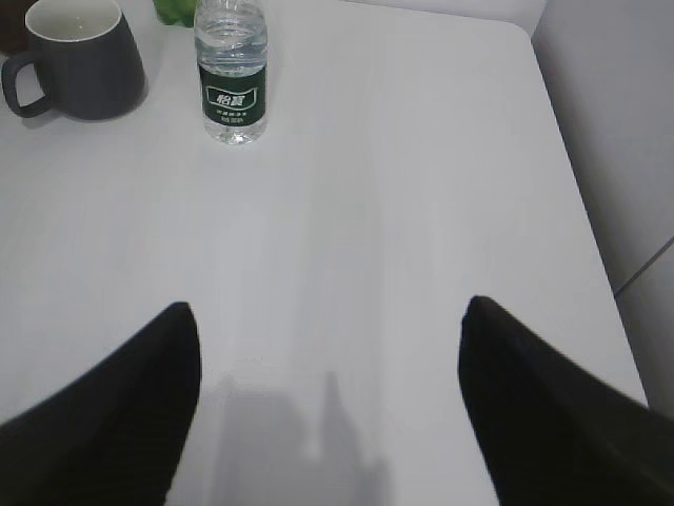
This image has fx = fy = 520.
How much space is there between your fingertips and the handle located at (17, 62) in cm? Roughly is fine. Reply in plain English. approx 39 cm
Before grasping the cup located at (82, 50), does the gripper need to go left? Reply YES or NO. YES
Is it an upward or downward move in the gripper's image to point at the cup located at (82, 50)? Reply in plain English. Up, as the camera sees it.
